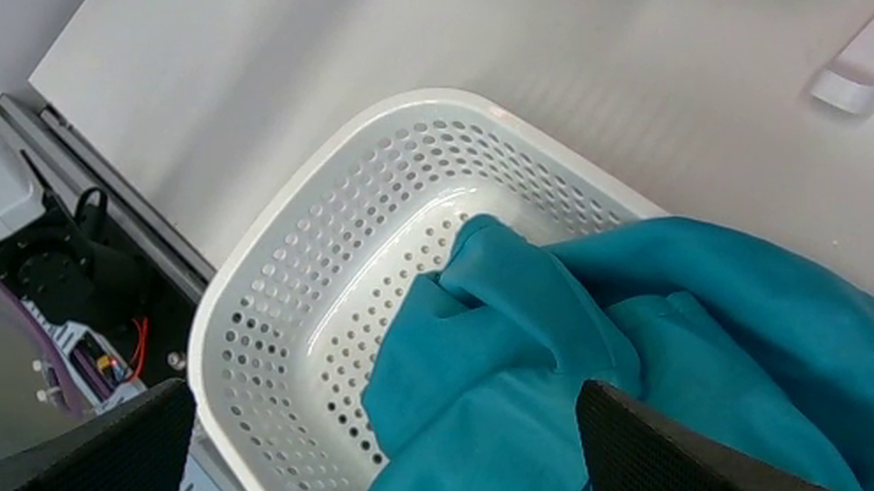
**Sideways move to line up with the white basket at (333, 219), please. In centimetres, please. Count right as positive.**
-3.5

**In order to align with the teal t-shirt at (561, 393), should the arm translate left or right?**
right

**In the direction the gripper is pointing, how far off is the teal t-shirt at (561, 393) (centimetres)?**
8.5

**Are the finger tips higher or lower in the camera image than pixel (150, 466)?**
Higher

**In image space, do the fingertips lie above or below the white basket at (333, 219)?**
Below

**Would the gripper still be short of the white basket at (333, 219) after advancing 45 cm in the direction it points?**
Nope

